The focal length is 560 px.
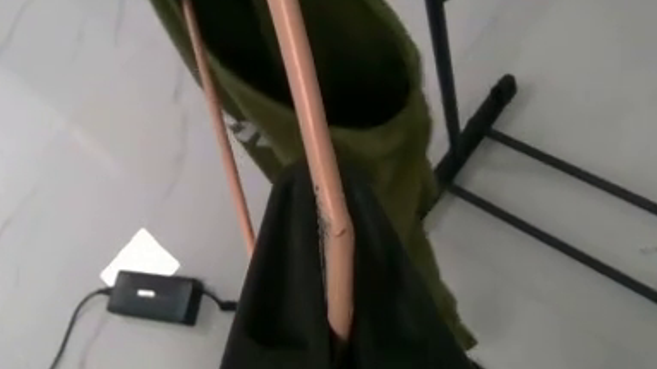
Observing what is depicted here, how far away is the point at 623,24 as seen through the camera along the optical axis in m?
1.232

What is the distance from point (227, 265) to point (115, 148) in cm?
48.2

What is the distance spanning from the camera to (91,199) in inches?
54.00

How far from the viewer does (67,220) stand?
136.2 cm

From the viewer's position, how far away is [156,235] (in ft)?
4.224

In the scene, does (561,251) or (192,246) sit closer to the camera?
(561,251)

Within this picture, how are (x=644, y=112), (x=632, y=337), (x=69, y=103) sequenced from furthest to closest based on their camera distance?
(x=69, y=103) > (x=644, y=112) > (x=632, y=337)

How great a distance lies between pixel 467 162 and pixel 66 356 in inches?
38.97

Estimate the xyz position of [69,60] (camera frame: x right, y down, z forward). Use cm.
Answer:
(-78.0, -37.2, 160.0)

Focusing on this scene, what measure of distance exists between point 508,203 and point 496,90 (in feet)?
0.795

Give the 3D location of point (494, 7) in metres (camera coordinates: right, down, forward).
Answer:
(0.381, -0.410, 1.337)

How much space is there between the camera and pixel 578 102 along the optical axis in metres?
1.185

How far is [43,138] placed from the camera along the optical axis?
1.493m

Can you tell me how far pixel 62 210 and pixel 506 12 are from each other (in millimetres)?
1189

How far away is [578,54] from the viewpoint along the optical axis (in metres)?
1.231

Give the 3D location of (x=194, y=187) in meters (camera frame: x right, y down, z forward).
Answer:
(-0.326, 0.009, 1.322)

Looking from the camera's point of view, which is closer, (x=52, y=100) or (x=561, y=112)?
(x=561, y=112)

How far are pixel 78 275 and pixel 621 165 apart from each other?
120.2cm

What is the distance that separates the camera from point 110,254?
1.294 m

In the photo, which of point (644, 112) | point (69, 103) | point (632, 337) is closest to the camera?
point (632, 337)

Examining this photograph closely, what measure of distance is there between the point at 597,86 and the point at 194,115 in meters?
0.924

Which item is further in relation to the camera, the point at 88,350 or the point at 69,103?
the point at 69,103

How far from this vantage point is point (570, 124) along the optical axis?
46.02 inches
